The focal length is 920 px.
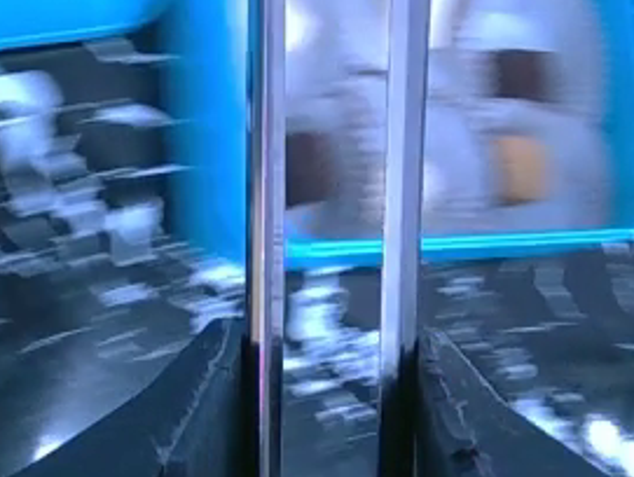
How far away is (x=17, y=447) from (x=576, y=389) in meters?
0.238

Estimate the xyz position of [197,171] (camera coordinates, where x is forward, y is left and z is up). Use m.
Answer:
(0.323, 0.042, 0.024)

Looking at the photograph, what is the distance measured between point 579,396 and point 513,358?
4.0cm

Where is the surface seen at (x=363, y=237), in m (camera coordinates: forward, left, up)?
(0.348, -0.018, 0.001)

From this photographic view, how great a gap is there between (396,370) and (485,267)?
27.4cm

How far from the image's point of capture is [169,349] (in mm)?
329

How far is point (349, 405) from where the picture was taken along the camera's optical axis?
35.6 cm

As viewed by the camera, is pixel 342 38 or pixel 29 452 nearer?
pixel 29 452

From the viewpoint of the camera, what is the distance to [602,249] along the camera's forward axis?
16.66 inches

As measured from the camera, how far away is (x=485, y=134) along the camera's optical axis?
1.217 ft

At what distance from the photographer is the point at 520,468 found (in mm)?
87

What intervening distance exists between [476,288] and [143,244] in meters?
0.144

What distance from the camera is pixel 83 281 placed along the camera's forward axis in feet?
1.046

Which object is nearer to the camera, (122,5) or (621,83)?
(122,5)

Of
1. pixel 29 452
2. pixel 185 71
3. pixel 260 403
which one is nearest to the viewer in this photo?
pixel 260 403

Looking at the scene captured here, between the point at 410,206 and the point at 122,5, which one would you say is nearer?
the point at 410,206

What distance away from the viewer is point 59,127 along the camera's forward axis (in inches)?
12.70

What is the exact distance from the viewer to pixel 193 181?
0.328 metres

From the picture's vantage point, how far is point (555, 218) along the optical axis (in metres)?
0.398

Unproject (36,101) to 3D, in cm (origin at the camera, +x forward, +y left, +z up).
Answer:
(32.0, 9.8, 4.8)

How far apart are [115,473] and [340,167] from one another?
266 mm

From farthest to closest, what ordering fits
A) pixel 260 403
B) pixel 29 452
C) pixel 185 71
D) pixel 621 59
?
pixel 621 59 → pixel 185 71 → pixel 29 452 → pixel 260 403
